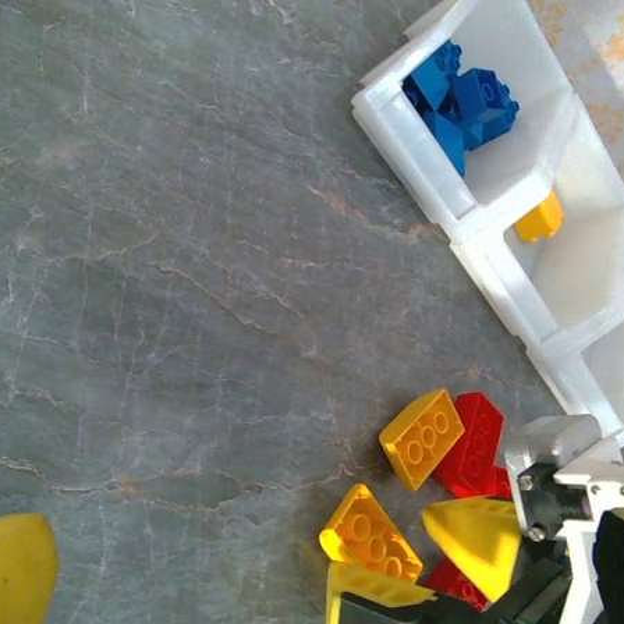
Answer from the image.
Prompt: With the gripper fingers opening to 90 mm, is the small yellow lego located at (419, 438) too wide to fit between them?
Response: no

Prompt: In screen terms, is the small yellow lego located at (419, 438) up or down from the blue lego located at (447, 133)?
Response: down

